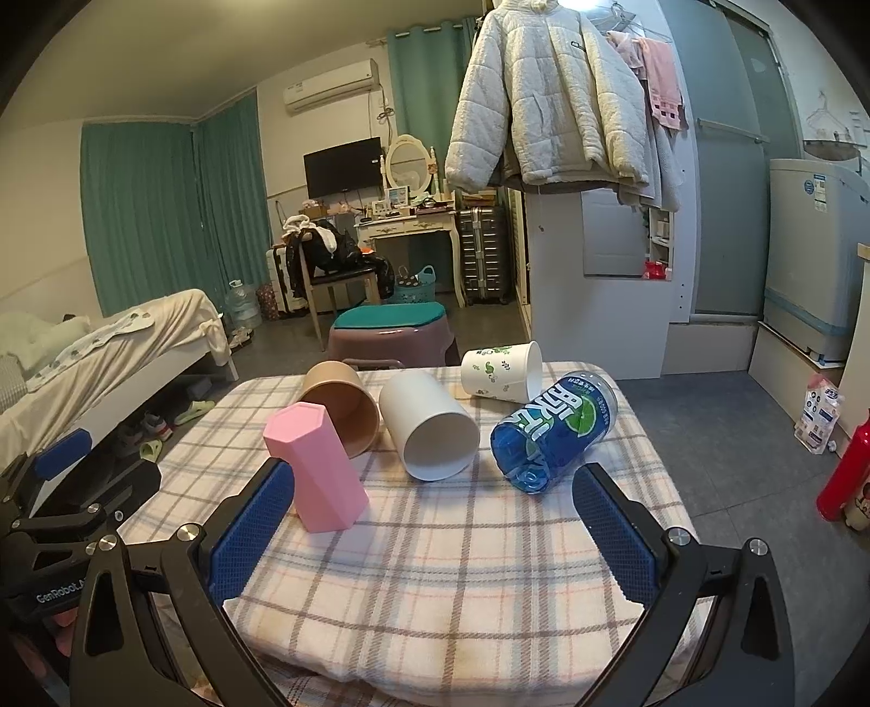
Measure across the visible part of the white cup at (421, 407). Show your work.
Physical size ≈ 11.2 cm
Endpoints: (403, 371), (454, 474)
Size in the image = √((454 - 403)² + (474 - 371)²) = 115 px
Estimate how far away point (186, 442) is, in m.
0.365
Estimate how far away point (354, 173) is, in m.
2.444
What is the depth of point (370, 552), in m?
0.221
